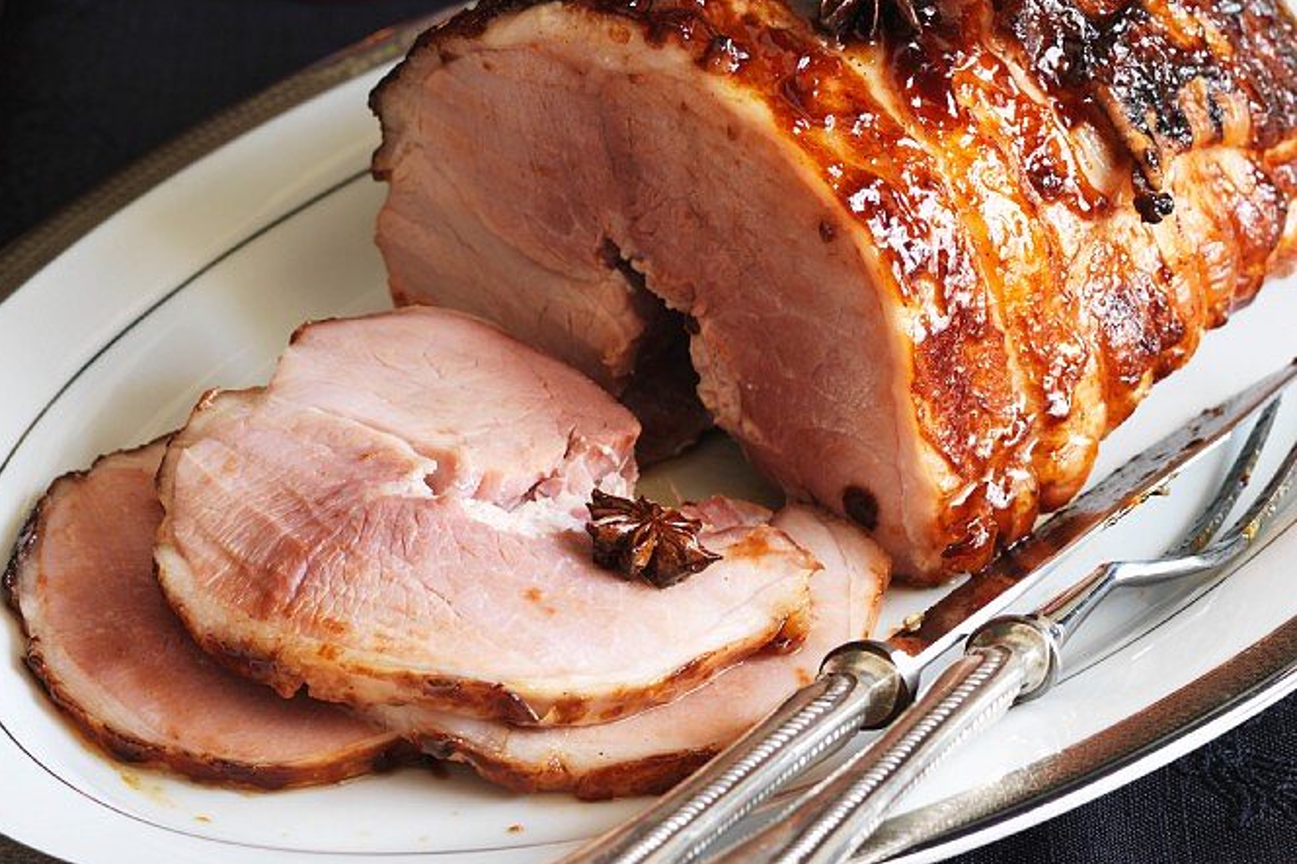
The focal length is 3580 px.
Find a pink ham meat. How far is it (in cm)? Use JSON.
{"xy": [439, 533], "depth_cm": 63.2}
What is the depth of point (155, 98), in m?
0.834
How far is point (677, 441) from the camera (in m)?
0.708
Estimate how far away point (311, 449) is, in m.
0.650
